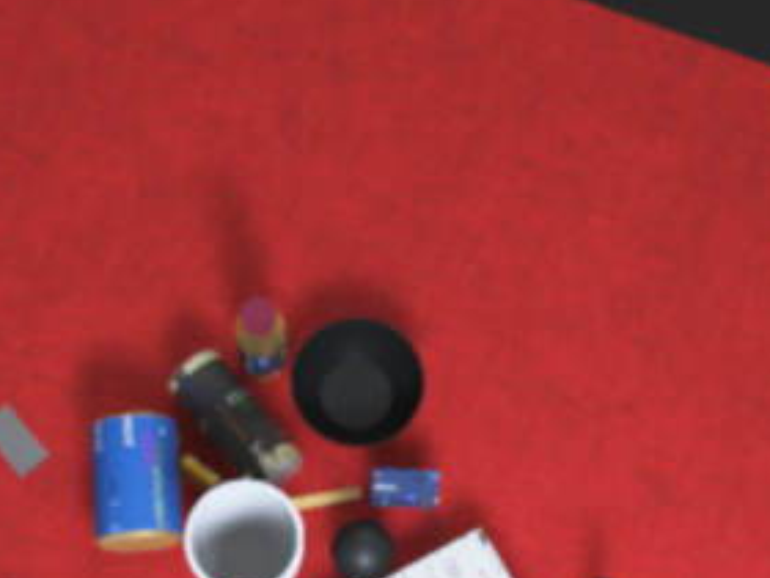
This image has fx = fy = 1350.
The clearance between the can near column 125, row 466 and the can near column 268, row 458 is 16 millimetres.
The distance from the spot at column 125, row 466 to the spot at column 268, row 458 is 123 millimetres.
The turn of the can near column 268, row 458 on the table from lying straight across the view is 51°.
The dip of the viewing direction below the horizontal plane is 69°.
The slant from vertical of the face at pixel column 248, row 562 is 90°.
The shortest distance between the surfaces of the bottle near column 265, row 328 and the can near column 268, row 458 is 12 millimetres.
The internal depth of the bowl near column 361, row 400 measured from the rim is 42 millimetres.
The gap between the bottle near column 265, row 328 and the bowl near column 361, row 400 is 10 millimetres.
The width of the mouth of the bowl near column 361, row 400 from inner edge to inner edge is 118 millimetres.
